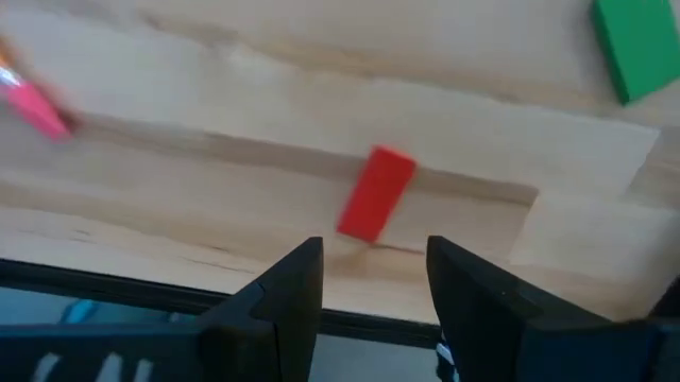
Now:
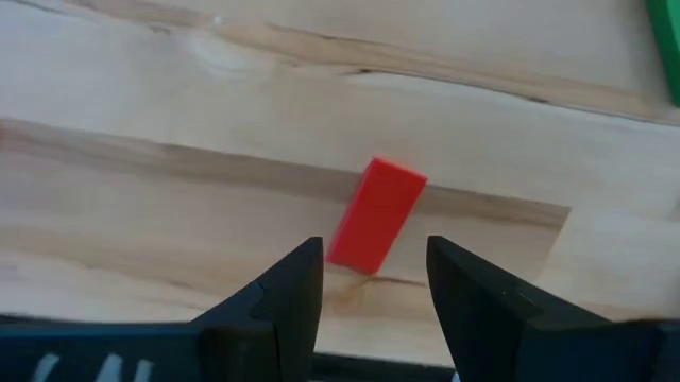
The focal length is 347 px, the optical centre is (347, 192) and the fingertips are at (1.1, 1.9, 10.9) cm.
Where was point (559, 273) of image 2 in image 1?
[532, 244]
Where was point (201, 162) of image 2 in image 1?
[237, 149]
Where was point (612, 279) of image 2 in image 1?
[578, 250]
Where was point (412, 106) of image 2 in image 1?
[406, 104]
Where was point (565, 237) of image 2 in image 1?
[535, 214]
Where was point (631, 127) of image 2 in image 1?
[586, 122]
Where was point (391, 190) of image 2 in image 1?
[389, 173]
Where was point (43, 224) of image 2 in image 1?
[109, 197]
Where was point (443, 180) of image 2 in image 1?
[433, 164]
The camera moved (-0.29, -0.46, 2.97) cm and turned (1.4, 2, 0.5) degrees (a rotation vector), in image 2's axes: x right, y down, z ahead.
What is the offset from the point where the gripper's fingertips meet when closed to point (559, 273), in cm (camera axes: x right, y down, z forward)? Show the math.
In image 1: (532, 244)
Lens distortion: small
Without the rotation = (532, 244) rotated by (-1.4, -2, -0.5) degrees = (518, 250)
Shift in x = 518 − 559 = -41 px
Pixels from centre = 518 − 347 = 171 px
Depth = (focal length × move right − pixels from centre × move ahead) / shift = (347 × (-0.29) − 171 × 2.97) / (-41) = (-100.63 − 507.87) / (-41) = -608.5 / (-41) = 14.8 cm
Right of the camera = (x − centre x) × depth / focal length = (559 − 347) × 14.8 / 347 = 9.0 cm
Down from the camera = (y − centre y) × depth / focal length = (273 − 192) × 14.8 / 347 = 3.5 cm
From the fingertips = (right, down, depth) − fingertips = (9.0, 3.5, 14.8) − (1.1, 1.9, 10.9) = (7.9, 1.6, 3.9) cm
Would closing now pinch that exact spot? no
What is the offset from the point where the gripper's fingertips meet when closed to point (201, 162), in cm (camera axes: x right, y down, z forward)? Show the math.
In image 1: (237, 149)
Lens distortion: small
Without the rotation = (237, 149) rotated by (-1.4, -2, -0.5) degrees = (223, 158)
Shift in x = 223 − 201 = 22 px
Pixels from centre = 223 − 347 = -124 px
Depth = (focal length × move right − pixels from centre × move ahead) / shift = (347 × (-0.29) − (-124) × 2.97) / 22 = (-100.63 − (-368.28)) / 22 = 267.65 / 22 = 12.2 cm
Right of the camera = (x − centre x) × depth / focal length = (201 − 347) × 12.2 / 347 = -5.1 cm
Down from the camera = (y − centre y) × depth / focal length = (162 − 192) × 12.2 / 347 = -1.1 cm
From the fingertips = (right, down, depth) − fingertips = (-5.1, -1.1, 12.2) − (1.1, 1.9, 10.9) = (-6.2, -3.0, 1.3) cm
Would closing now pinch that exact spot? no
